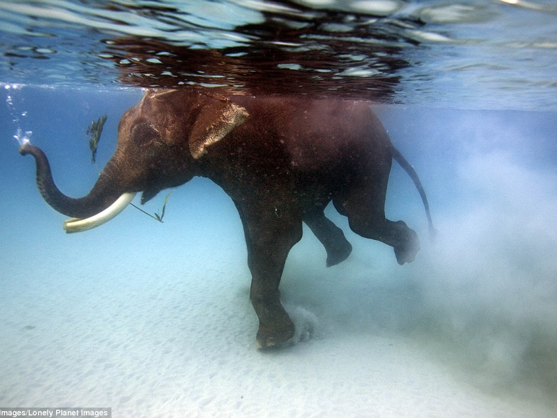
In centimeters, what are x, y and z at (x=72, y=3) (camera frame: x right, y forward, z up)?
(-223, 361, 222)

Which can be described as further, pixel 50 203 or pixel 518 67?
pixel 518 67

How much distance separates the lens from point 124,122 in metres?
4.90

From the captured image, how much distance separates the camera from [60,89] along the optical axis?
1597cm

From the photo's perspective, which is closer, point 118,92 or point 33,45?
point 33,45

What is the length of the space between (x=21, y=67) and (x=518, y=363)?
11452 mm

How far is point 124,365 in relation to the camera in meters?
5.27

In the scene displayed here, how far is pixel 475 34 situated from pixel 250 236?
4.18m

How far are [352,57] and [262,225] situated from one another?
2873mm

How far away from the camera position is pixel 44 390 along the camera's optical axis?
15.7ft

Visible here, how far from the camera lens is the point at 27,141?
4327 millimetres

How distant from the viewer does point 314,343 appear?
5.50 metres

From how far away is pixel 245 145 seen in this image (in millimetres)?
4599

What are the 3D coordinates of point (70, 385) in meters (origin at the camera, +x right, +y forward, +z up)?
(-3.05, 4.88, -2.58)

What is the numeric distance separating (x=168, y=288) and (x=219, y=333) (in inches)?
132

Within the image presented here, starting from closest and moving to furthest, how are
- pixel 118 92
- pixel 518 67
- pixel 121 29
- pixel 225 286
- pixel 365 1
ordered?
pixel 365 1, pixel 121 29, pixel 518 67, pixel 225 286, pixel 118 92

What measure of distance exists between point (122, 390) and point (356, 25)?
5673 millimetres

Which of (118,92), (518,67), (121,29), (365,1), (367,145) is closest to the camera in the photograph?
(365,1)

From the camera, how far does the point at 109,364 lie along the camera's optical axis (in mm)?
5321

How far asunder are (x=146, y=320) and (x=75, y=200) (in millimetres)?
3253

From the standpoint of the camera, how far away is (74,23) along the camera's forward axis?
166 inches

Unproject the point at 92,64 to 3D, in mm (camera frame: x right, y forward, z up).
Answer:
(-3620, 6500, 2824)
